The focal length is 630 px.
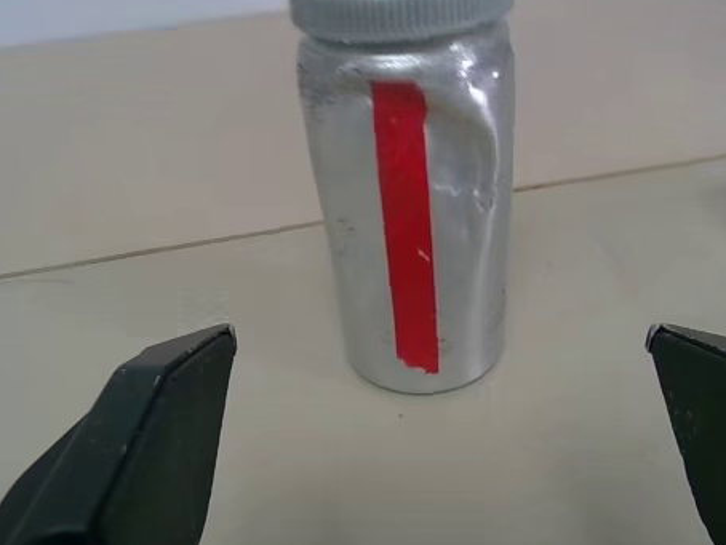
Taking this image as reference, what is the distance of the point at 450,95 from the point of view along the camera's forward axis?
139mm

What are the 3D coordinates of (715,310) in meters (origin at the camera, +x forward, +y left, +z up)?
(0.197, -0.113, -0.012)

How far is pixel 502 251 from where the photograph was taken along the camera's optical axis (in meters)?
0.17

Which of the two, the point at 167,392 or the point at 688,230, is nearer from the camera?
the point at 167,392

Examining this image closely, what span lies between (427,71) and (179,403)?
0.09m

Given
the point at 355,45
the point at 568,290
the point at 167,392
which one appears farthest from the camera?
the point at 568,290

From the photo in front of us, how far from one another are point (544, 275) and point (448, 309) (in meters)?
0.07

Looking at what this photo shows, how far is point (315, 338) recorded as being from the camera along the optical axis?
0.679ft

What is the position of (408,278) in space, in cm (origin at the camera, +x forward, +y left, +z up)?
(16.4, -1.2, -0.2)

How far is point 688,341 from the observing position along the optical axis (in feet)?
0.30

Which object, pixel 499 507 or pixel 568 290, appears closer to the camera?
pixel 499 507

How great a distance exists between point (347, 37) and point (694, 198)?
181mm

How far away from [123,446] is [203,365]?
25 millimetres

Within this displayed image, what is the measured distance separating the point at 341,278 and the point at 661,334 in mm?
93

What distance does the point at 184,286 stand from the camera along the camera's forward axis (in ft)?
0.78

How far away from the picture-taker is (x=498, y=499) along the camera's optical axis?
0.481ft

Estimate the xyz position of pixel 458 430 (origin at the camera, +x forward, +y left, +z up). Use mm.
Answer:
(168, -26, -43)

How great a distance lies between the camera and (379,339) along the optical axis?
6.94 inches

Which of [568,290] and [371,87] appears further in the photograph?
[568,290]

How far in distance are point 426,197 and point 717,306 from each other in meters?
0.11

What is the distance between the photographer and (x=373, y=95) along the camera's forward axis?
13.9cm

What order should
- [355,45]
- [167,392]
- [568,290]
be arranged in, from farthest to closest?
[568,290], [355,45], [167,392]

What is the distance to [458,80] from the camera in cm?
13.8
